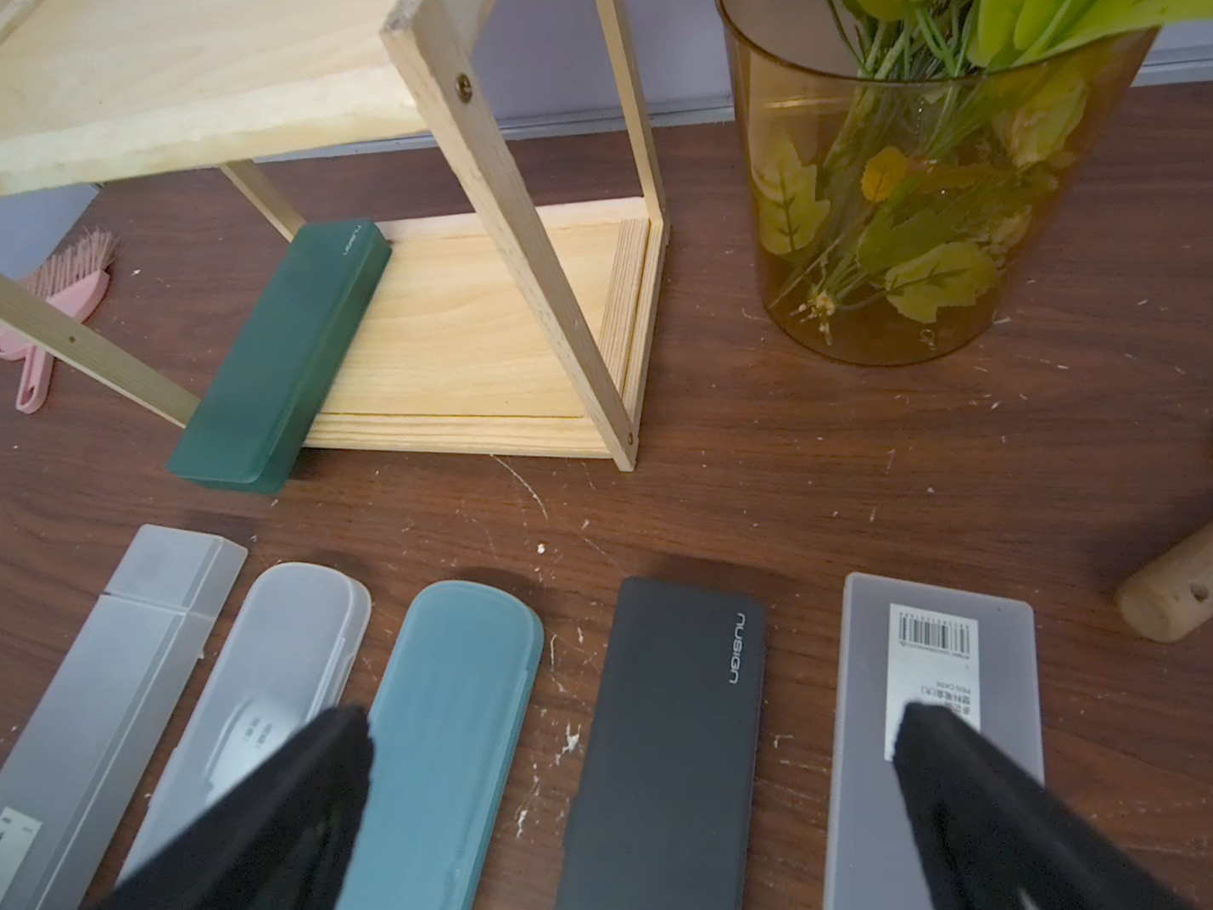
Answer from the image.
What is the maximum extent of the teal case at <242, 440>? 20.8 centimetres.
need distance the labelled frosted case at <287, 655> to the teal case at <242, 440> 13.5 centimetres.
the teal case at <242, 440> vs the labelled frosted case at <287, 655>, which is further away The teal case.
